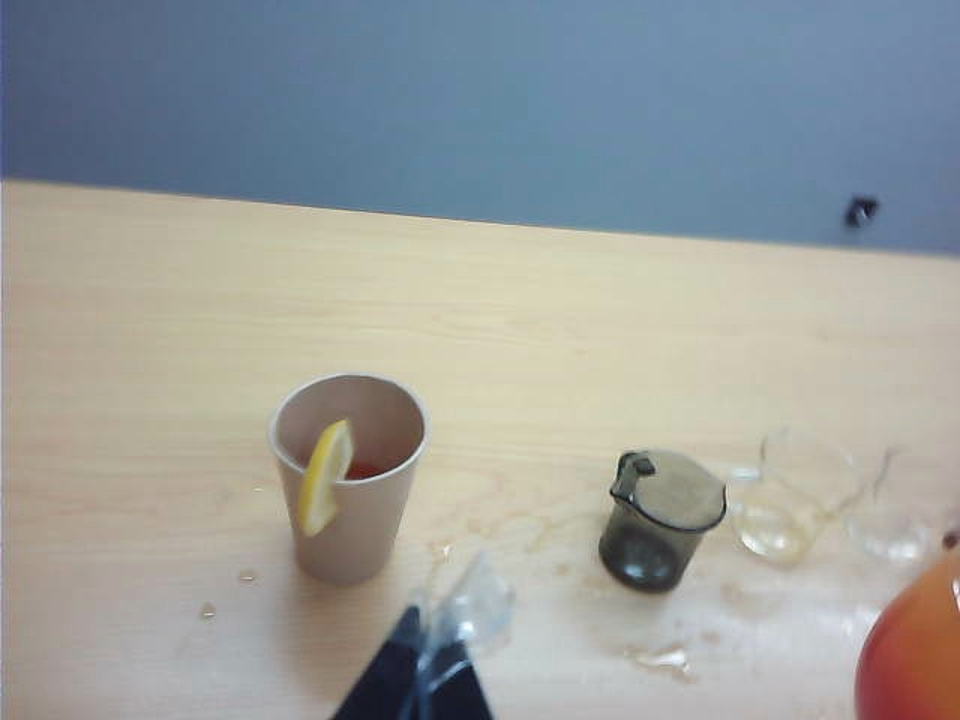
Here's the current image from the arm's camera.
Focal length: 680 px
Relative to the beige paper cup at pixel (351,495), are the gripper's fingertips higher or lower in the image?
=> In the image, the gripper's fingertips appear lower than the beige paper cup at pixel (351,495).
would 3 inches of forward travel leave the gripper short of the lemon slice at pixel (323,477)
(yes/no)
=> Yes
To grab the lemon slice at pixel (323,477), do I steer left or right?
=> Easy: left.
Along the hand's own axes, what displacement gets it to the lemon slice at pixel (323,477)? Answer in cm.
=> The TCP reaches the lemon slice at pixel (323,477) after a tool-frame translation of 6.1 centimetres left, 9.7 centimetres down and 15.5 centimetres forward.
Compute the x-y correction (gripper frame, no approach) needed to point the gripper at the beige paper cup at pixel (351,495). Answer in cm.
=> Move the gripper 5.6 centimetres left and 12.2 centimetres down.
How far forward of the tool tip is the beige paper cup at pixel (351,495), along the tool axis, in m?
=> The beige paper cup at pixel (351,495): 0.173 metres.
